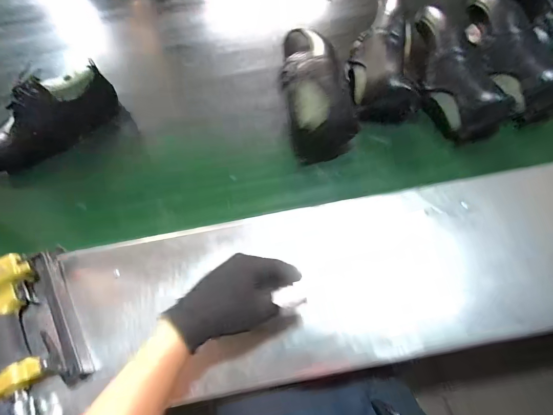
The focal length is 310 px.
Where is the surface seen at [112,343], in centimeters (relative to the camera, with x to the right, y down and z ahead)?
(-21.7, 18.0, 41.7)

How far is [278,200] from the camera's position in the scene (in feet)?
1.787

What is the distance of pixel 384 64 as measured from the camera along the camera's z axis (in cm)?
54.9

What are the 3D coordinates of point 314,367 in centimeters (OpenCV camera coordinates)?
(4.9, 20.4, 40.0)

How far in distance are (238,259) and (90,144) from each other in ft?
1.349

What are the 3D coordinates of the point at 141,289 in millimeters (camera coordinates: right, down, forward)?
(-190, 115, 439)

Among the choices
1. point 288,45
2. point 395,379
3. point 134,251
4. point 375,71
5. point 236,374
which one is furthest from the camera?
point 288,45

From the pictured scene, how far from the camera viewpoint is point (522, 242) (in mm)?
430

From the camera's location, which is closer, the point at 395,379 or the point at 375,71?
the point at 395,379

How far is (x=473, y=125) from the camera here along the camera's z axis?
0.523 metres

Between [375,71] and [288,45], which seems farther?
[288,45]

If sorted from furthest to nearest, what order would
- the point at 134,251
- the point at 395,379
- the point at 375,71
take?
1. the point at 375,71
2. the point at 395,379
3. the point at 134,251

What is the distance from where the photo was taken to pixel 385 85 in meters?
0.549

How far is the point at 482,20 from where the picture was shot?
24.14 inches

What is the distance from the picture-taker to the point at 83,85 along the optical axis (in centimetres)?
55.1

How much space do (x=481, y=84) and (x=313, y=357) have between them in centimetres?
50.4

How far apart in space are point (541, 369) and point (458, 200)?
3.161ft

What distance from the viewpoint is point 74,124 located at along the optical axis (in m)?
0.560

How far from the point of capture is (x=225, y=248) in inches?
18.00

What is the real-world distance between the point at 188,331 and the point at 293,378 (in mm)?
173

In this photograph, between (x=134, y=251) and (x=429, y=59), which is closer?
(x=134, y=251)

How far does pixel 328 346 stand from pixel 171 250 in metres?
0.253

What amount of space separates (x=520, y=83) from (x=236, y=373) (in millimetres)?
638
